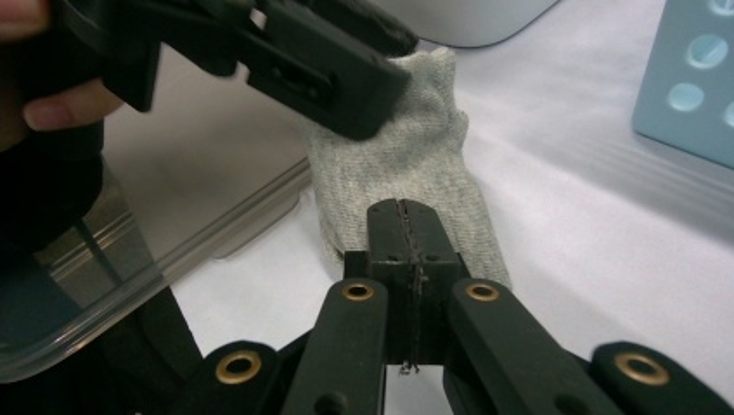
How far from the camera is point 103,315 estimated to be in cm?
14.4

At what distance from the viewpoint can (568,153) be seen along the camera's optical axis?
141 millimetres

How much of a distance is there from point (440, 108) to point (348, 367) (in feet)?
0.28

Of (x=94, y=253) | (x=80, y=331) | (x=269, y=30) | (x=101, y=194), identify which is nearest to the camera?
(x=269, y=30)

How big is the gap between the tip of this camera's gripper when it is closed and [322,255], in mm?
39

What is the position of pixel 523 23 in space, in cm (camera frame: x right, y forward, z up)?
(8.1, 19.2, 9.5)

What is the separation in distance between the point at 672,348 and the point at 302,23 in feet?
0.41

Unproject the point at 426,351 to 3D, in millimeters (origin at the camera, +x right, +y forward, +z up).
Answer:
(12, 75, -29)

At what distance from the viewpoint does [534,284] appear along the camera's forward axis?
0.374 feet

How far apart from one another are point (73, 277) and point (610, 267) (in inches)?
8.10

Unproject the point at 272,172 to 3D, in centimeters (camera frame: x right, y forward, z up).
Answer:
(-4.3, 17.2, 1.6)

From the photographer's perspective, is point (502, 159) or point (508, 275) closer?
point (508, 275)

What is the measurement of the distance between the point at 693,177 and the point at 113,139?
28.7 centimetres

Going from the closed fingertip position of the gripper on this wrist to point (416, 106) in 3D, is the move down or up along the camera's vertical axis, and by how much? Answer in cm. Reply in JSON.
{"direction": "up", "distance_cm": 3.7}

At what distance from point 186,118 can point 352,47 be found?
171 mm

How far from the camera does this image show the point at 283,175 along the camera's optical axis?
16.7 centimetres

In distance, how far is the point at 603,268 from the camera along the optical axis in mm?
112

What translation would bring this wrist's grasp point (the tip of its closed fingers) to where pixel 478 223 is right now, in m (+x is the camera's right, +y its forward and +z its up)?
(0.021, -0.013, 0.002)

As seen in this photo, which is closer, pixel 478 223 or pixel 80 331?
pixel 478 223

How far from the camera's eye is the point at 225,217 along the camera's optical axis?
159mm

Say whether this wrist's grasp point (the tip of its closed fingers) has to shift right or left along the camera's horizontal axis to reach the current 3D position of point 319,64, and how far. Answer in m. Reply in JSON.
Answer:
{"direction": "left", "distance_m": 0.021}

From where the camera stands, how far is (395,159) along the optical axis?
0.10m

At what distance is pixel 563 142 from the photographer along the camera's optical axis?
0.14 m

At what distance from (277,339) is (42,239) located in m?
0.14

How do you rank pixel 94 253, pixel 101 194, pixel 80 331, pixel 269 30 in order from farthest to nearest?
pixel 101 194 > pixel 94 253 > pixel 80 331 > pixel 269 30

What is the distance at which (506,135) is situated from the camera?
0.507 ft
